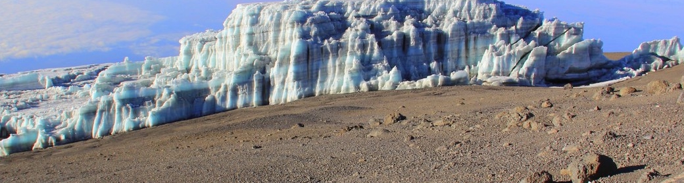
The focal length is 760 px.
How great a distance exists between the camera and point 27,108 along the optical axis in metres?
27.2

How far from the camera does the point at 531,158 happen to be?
43.8ft

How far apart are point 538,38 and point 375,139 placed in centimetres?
1403

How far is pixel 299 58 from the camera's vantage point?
86.9ft

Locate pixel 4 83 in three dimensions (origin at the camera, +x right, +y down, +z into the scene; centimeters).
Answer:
(-1386, -31, 3074)

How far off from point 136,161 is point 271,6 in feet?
36.7

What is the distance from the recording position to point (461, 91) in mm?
25623

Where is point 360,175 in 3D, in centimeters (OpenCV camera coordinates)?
(33, 153, 1387)

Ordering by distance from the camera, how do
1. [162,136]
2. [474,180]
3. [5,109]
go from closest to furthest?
1. [474,180]
2. [162,136]
3. [5,109]

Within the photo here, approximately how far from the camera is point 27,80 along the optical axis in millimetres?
31200

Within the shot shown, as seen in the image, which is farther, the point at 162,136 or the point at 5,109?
the point at 5,109

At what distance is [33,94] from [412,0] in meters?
15.4

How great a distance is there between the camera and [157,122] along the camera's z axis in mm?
24903

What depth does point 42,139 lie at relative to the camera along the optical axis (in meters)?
23.3

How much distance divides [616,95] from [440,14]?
10.9 m

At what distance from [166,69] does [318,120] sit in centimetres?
1088

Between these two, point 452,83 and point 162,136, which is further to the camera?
point 452,83

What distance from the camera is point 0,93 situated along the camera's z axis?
30.0m

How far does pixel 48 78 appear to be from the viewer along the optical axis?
31.4 m

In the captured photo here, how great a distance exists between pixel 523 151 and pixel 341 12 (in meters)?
16.0

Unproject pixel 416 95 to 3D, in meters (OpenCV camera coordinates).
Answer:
(2.45, 0.14, 25.03)

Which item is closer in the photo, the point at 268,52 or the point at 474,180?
the point at 474,180

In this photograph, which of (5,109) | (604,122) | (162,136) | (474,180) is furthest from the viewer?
(5,109)
